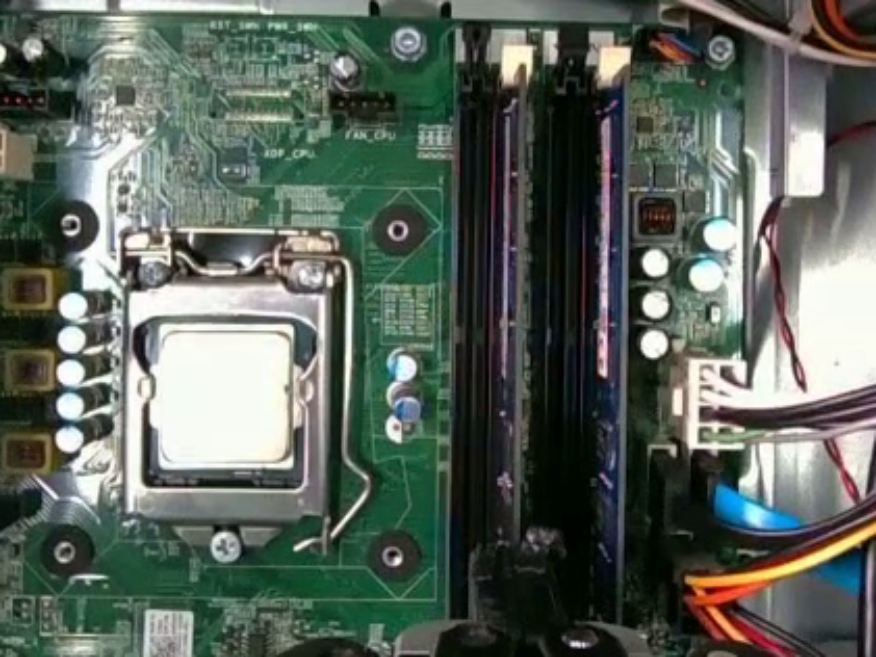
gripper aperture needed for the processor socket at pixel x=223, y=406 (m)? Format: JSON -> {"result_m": 0.049}
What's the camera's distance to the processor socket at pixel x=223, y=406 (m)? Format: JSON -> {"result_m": 0.184}
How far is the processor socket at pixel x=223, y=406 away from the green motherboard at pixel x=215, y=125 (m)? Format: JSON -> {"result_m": 0.064}
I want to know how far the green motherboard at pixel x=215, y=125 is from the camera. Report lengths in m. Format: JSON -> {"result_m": 0.191}
